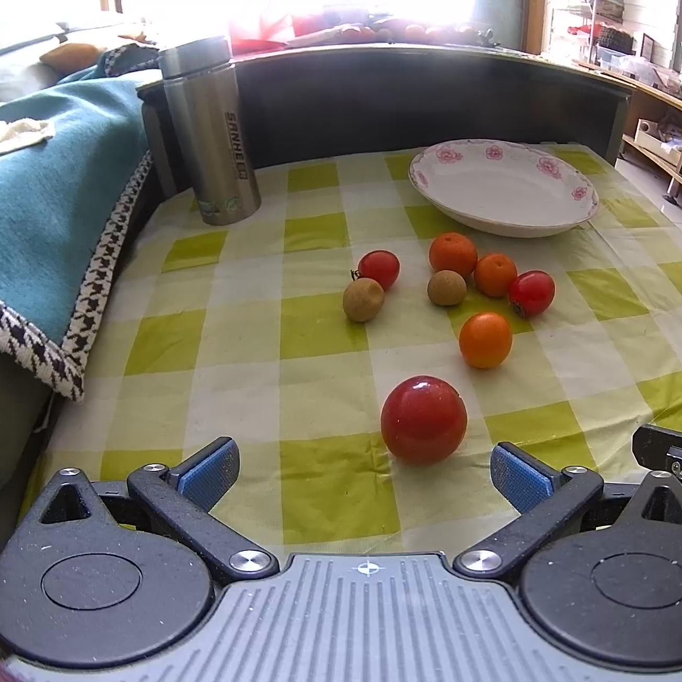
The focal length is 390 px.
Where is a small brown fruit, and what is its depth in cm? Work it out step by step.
Position in the image: (364, 294)
Edge pixels: (363, 277), (363, 321)
Span in pixels = 321 - 277 = 44 px
Real span: about 2.8 cm
Depth = focal length * real span / span in pixels = 390 * 2.8 / 44 = 24.8 cm
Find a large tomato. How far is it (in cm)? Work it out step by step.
Position in the image: (422, 415)
Edge pixels: (424, 375), (424, 464)
Span in pixels = 464 - 375 = 89 px
Real span: about 4.2 cm
Depth = focal length * real span / span in pixels = 390 * 4.2 / 89 = 18.4 cm
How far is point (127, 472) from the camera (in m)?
0.185
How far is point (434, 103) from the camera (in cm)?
38.6
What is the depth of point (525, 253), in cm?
29.9
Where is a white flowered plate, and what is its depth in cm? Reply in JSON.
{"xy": [492, 185], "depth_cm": 35.7}
